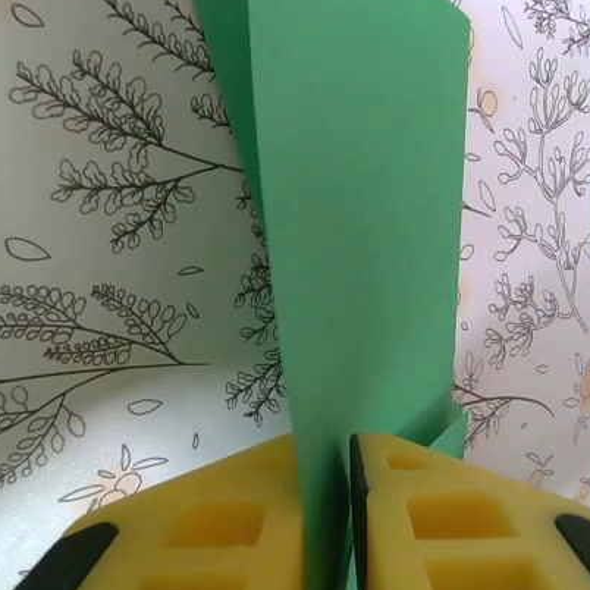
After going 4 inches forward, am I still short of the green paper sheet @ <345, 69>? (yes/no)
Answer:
no
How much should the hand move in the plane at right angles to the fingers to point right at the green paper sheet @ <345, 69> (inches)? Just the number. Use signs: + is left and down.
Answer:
(-0.1, -2.1)
